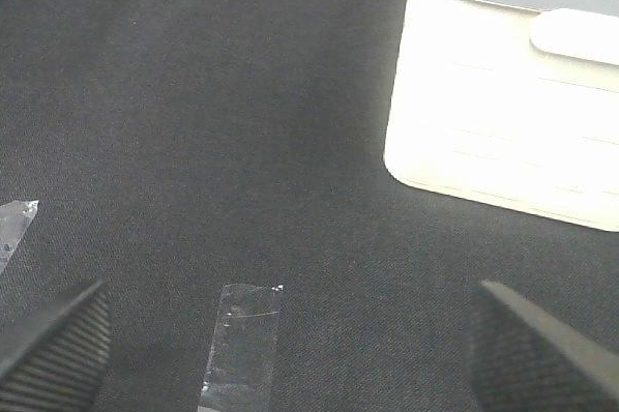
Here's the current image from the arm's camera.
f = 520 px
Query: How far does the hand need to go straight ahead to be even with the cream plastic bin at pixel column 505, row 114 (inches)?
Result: about 8.1 inches
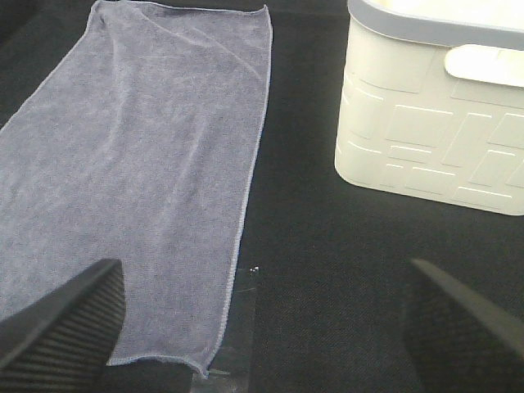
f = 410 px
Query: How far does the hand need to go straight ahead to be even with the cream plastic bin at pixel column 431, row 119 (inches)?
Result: about 8.0 inches
